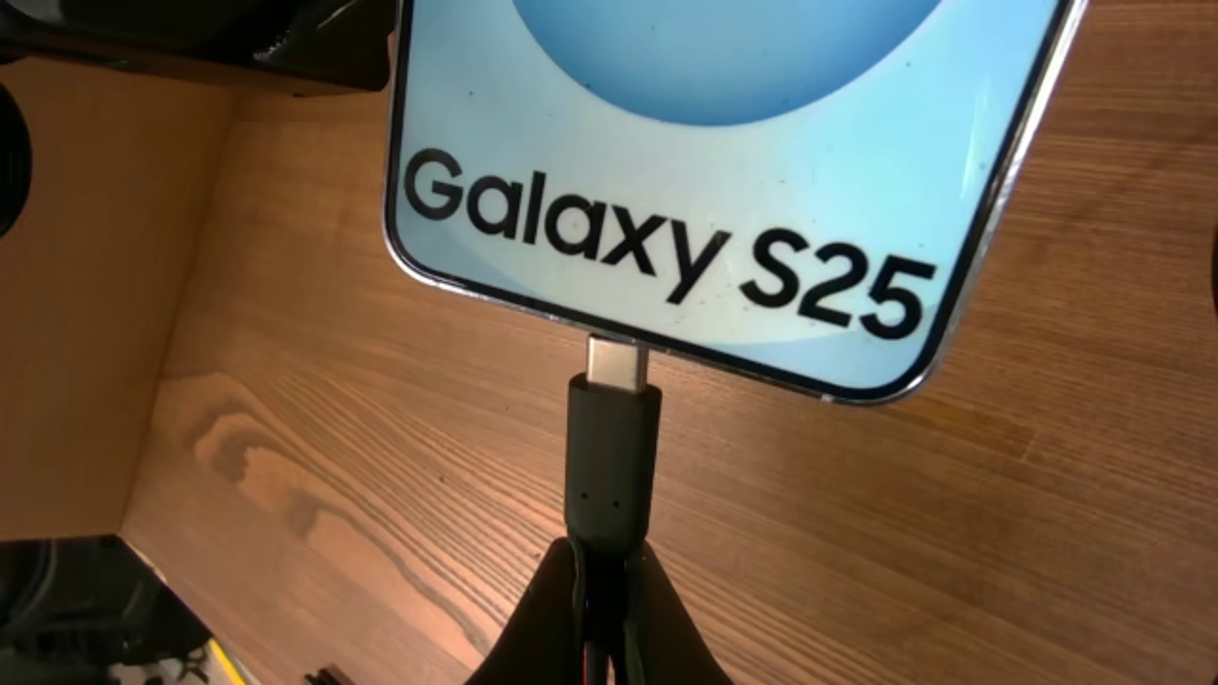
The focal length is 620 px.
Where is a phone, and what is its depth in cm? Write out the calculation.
Position in the image: (705, 174)
Opposite edges: (387, 201), (1005, 201)
Apparent span = 1005 − 387 = 618 px
True span ≈ 7.0 cm
Depth = focal length × true span / apparent span = 620 × 7.0 / 618 = 7.0 cm
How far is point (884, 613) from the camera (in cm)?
31.4
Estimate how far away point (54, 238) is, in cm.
60.8
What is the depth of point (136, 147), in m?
0.641
